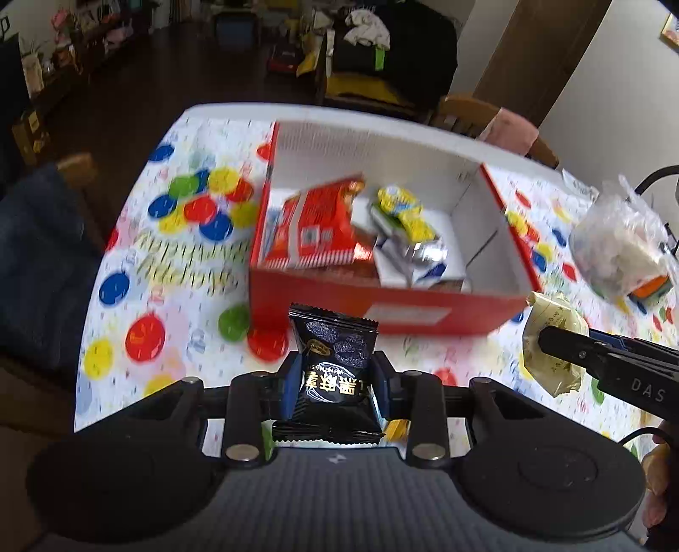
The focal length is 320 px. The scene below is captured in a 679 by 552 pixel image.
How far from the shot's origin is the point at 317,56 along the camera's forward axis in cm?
166.9

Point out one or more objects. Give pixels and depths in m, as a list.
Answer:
- red packet (313, 229): 0.304 m
- black snack packet (332, 364): 0.150 m
- yellow-green packet (403, 208): 0.388 m
- red box (382, 310): 0.277 m

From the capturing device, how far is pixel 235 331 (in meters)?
0.302

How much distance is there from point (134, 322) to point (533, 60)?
2760 mm

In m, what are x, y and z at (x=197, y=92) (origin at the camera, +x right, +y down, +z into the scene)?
(-0.991, -1.359, 1.818)

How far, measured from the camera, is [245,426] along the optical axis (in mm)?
70

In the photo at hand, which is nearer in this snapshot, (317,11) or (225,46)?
(317,11)

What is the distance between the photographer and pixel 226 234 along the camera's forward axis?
360 millimetres

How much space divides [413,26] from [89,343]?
2140 millimetres

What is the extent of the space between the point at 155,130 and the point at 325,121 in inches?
61.95

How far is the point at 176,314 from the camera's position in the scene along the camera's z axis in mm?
296

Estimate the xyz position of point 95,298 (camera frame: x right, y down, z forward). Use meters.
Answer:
(-0.269, 0.018, 0.280)

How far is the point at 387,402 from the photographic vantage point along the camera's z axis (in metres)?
0.104

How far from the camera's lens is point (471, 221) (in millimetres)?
410

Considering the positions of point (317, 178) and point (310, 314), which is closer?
point (310, 314)

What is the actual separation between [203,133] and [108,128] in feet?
5.799

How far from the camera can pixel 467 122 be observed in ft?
2.722

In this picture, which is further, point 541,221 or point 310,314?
point 541,221
